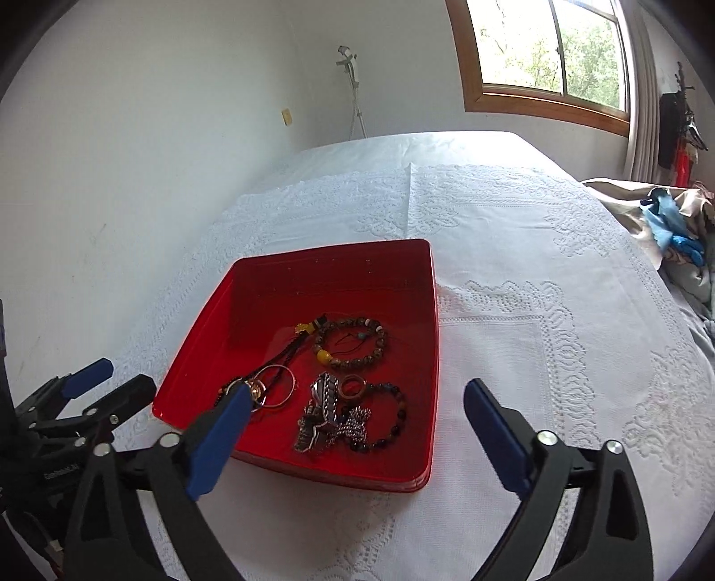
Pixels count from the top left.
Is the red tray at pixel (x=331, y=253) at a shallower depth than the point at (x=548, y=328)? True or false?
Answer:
False.
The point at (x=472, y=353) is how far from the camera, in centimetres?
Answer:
Its depth is about 24 centimetres.
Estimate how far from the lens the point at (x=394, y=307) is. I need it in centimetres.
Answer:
Its depth is about 31 centimetres.
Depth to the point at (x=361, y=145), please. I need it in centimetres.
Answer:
About 91 centimetres.
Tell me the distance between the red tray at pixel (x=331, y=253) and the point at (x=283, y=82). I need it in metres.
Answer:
1.38 metres or so.
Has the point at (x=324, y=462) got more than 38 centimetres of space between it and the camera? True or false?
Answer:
False.
